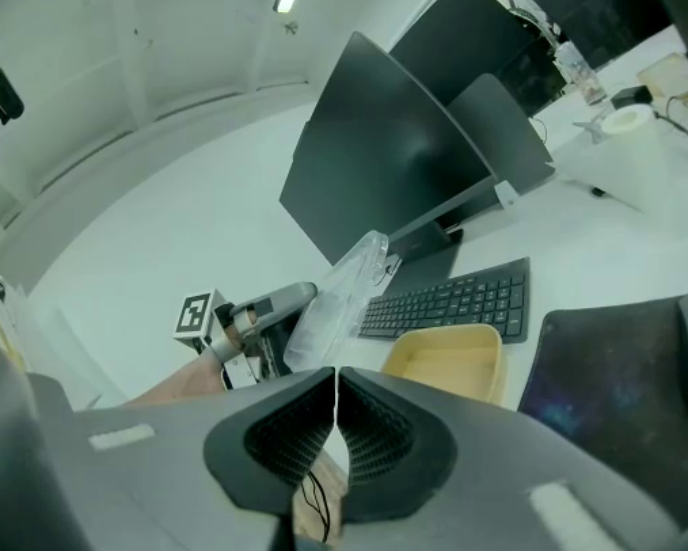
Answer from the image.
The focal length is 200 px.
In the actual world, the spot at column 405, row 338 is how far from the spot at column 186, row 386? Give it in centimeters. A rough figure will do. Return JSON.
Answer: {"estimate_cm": 30}
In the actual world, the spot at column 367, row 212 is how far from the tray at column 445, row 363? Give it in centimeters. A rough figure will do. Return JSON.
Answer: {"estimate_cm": 33}
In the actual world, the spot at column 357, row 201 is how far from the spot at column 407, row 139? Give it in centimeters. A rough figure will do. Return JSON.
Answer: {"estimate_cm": 18}
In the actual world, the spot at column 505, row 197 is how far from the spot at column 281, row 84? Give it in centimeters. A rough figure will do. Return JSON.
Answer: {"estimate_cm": 364}
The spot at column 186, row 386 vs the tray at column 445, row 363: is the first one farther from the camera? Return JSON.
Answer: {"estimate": false}
